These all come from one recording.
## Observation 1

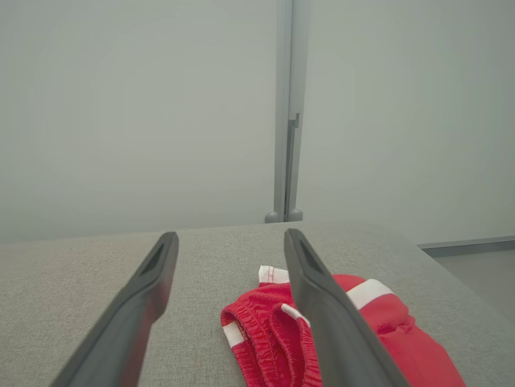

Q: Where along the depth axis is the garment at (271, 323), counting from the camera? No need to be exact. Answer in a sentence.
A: The estimated depth of the garment at (271, 323) from the camera is 0.22 m.
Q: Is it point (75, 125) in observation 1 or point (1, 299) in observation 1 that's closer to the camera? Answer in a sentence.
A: Of the two, point (75, 125) in observation 1 and point (1, 299) in observation 1, the one nearest the camera is point (1, 299) in observation 1.
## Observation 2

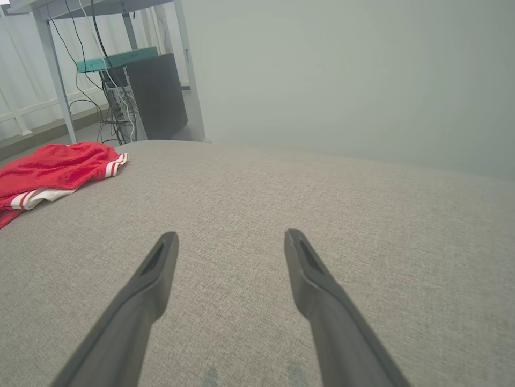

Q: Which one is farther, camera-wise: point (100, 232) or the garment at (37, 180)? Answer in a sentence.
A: Of point (100, 232) and the garment at (37, 180), the more distant from the viewpoint is the garment at (37, 180).
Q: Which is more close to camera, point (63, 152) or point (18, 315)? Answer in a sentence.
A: Comparing point (63, 152) with point (18, 315), the nearer to the camera is point (18, 315).
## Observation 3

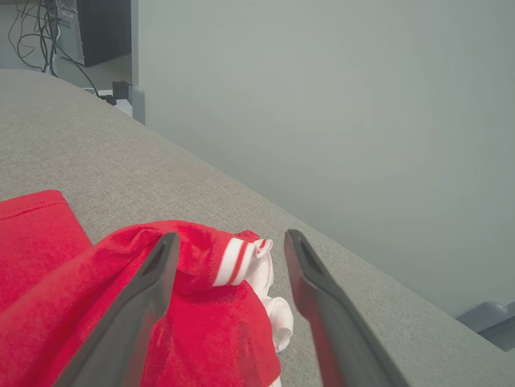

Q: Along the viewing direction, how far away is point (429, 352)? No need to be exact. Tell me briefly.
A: Along the camera's viewing axis, point (429, 352) is 0.26 m out.
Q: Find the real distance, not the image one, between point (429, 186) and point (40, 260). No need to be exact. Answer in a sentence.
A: Point (40, 260) lies at a distance from point (429, 186) of about 0.50 m.
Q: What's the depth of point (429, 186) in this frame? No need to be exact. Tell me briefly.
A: The depth of point (429, 186) is 0.44 m.
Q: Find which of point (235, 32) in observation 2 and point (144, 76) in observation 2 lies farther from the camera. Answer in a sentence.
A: Given point (235, 32) in observation 2 and point (144, 76) in observation 2, the farther one from the lens is point (144, 76) in observation 2.
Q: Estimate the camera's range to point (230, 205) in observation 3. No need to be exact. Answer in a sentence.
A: Point (230, 205) in observation 3 appears at a camera distance of 0.30 m.
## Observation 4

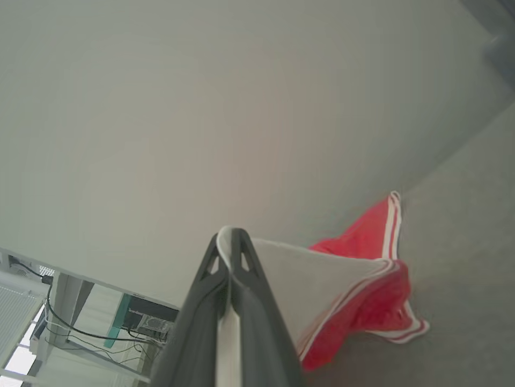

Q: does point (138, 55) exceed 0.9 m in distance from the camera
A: No
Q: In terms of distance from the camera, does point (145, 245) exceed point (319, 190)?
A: Yes
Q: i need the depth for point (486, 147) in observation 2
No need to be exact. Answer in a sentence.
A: From the lens, point (486, 147) in observation 2 is about 0.52 m away.
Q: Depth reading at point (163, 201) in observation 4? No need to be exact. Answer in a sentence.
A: Point (163, 201) in observation 4 lies at roughly 0.52 m from the camera.
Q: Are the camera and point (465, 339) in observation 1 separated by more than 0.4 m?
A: No
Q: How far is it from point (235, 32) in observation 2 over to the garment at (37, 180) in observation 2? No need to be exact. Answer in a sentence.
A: The straight-line distance between point (235, 32) in observation 2 and the garment at (37, 180) in observation 2 is 0.53 m.
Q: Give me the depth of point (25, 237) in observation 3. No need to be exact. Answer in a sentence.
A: In camera coordinates, point (25, 237) in observation 3 has a depth of 0.17 m.
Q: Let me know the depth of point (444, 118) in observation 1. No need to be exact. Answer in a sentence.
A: The z-distance from the camera to point (444, 118) in observation 1 is 0.70 m.
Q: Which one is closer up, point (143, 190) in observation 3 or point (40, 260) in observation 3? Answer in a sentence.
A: Comparing point (143, 190) in observation 3 with point (40, 260) in observation 3, the nearer to the camera is point (40, 260) in observation 3.
